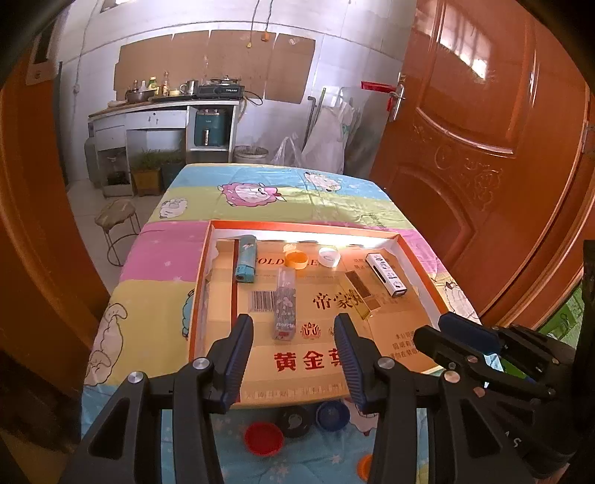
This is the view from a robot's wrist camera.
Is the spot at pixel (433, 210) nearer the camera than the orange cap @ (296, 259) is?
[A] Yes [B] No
B
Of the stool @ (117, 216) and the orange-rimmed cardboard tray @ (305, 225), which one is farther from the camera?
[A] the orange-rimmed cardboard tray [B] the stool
B
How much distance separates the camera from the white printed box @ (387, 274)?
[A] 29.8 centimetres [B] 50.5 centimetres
A
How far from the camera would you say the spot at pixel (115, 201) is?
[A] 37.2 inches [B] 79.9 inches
A
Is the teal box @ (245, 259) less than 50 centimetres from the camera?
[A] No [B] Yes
B
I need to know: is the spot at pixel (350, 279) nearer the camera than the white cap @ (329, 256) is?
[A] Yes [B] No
A
